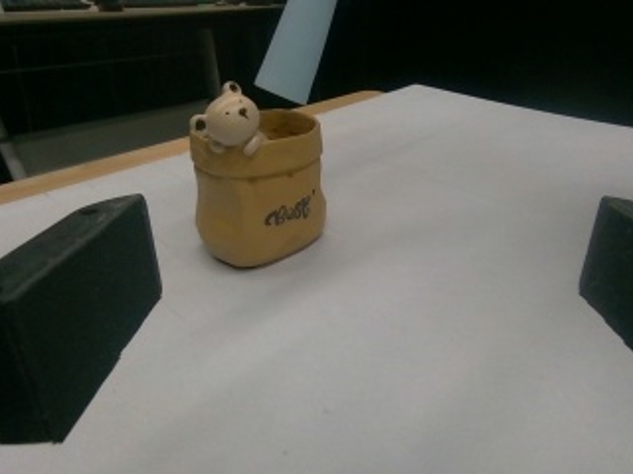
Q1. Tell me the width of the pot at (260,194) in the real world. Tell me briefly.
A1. The width of the pot at (260,194) is 2.8 inches.

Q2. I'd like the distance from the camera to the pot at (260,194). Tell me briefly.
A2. The depth of the pot at (260,194) is 9.4 inches.

